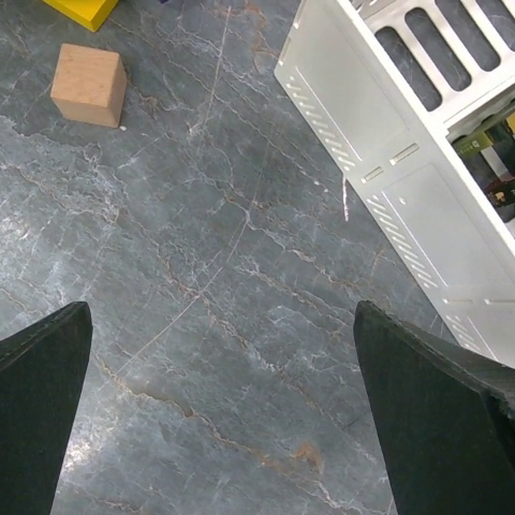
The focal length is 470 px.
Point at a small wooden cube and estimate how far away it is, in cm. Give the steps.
Position in the image: (88, 79)
Endpoints: (82, 122), (95, 50)
Span in the image = √((95 − 82)² + (122 − 50)²) = 73 px
Actual span ≈ 3.7 cm
Depth = focal length × actual span ÷ span in the image = 470 × 3.7 ÷ 73 = 23.8 cm
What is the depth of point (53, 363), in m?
0.115
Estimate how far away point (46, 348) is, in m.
0.111
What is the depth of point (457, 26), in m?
0.284
